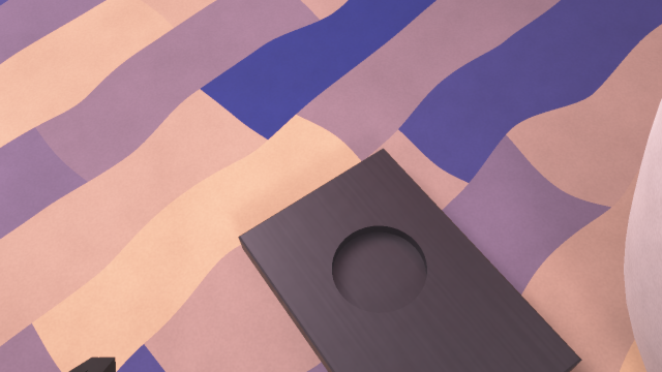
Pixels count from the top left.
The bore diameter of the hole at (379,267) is 2.5 cm.
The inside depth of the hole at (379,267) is 0.4 cm.
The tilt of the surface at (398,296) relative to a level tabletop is 0°.
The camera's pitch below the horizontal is 58°.
